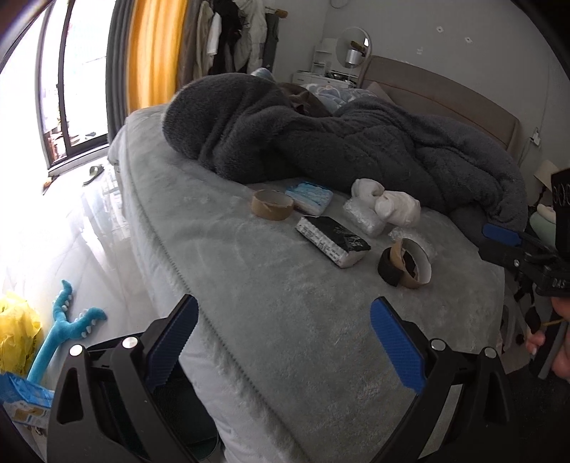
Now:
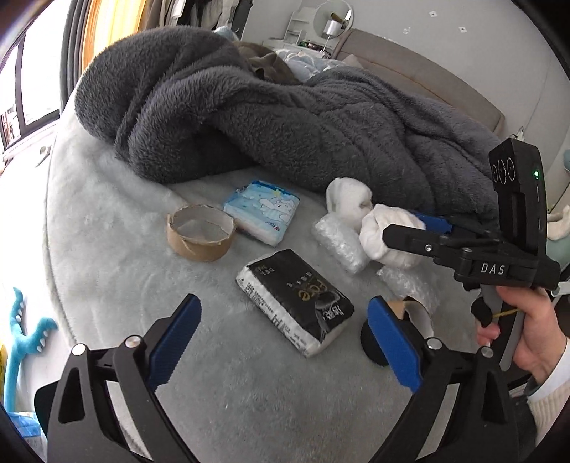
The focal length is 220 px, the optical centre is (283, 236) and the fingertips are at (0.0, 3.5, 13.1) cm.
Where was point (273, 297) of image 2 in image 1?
[319, 230]
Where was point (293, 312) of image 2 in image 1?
[331, 238]
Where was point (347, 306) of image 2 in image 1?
[365, 244]
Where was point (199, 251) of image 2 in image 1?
[273, 210]
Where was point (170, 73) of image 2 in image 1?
[241, 109]
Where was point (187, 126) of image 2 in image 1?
[258, 143]
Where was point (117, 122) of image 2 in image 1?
[202, 140]
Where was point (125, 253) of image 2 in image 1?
[221, 215]
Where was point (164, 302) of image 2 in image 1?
[251, 237]
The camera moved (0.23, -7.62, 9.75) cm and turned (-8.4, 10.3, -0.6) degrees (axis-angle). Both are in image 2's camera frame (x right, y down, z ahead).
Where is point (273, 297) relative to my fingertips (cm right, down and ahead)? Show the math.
Same point in image 1: (319, 230)
Lens distortion: small
Corrected for the turn = (319, 230) rotated by (8.4, -10.3, 0.6) degrees = (280, 198)
Parallax in y = 198 - 297 = -99 px
Pixels from centre = 198 - 236 = -38 px
Depth = (focal length × move down - pixels from centre × move ahead) / parallax = (220 × (-7.62) - (-38) × 9.75) / (-99) = (-1676.4 - (-370.5)) / (-99) = -1305.9 / (-99) = 13.2 cm
Right of the camera = (x - centre x) × depth / focal length = (273 - 283) × 13.2 / 220 = -0.6 cm
Down from the camera = (y - centre y) × depth / focal length = (297 - 236) × 13.2 / 220 = 3.7 cm
Offset = (right, down, depth) - fingertips = (-0.6, 3.7, 13.2) - (0.0, 3.5, 13.1) = (-0.6, 0.2, 0.1) cm
Between the fingers? yes
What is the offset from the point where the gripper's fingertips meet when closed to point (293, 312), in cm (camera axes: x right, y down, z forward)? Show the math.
Same point in image 1: (331, 238)
Lens distortion: small
Corrected for the turn = (331, 238) rotated by (8.4, -10.3, 0.6) degrees = (291, 206)
Parallax in y = 206 - 312 = -106 px
Pixels from centre = 206 - 236 = -30 px
Depth = (focal length × move down - pixels from centre × move ahead) / parallax = (220 × (-7.62) - (-30) × 9.75) / (-106) = (-1676.4 - (-292.5)) / (-106) = -1383.9 / (-106) = 13.1 cm
Right of the camera ≈ 0.6 cm
Down from the camera ≈ 4.7 cm
Offset = (right, down, depth) - fingertips = (0.6, 4.7, 13.1) - (0.0, 3.5, 13.1) = (0.6, 1.2, 0.0) cm
Between the fingers? maybe
